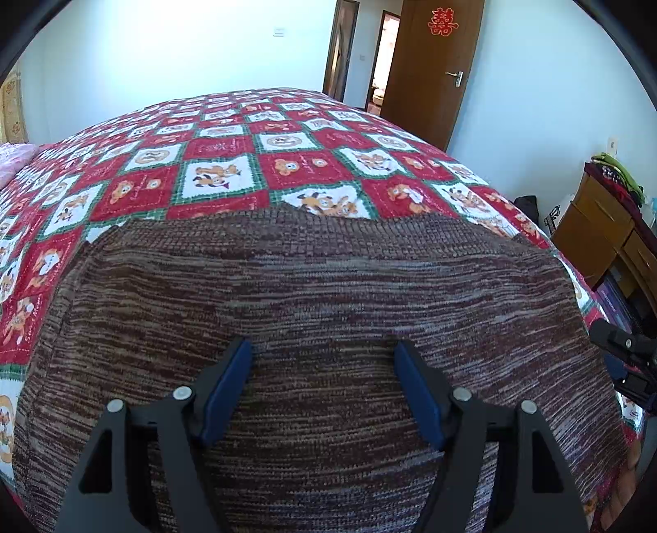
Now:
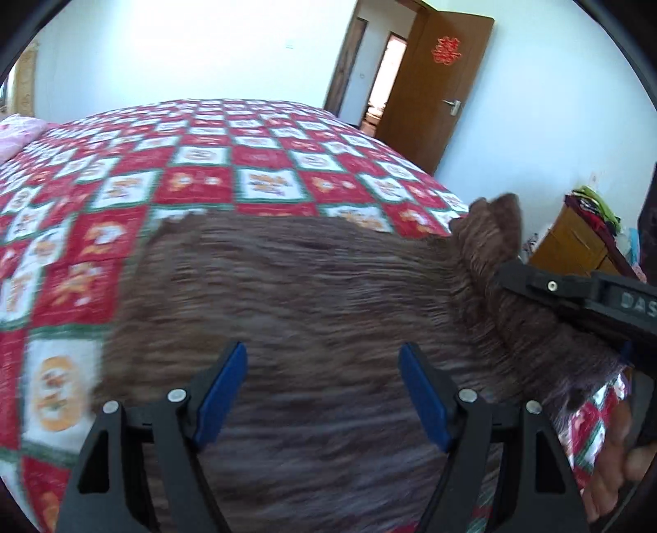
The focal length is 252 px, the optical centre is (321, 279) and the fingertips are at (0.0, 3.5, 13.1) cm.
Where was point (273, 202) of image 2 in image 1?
[214, 197]
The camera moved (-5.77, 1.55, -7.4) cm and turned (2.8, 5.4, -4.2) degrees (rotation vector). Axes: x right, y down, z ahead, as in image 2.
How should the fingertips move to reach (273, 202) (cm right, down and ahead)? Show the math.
In image 1: (214, 197)
Lens distortion: too large to triangulate
Estimated depth ≈ 27.4 cm
Right of the camera ≈ -5.4 cm
Down from the camera ≈ -8.8 cm
Offset = (right, down, depth) − fingertips = (-5.4, -8.8, 27.4) − (0.0, 3.5, 13.1) = (-5.4, -12.3, 14.3) cm
Is that point where the fingertips would close? no
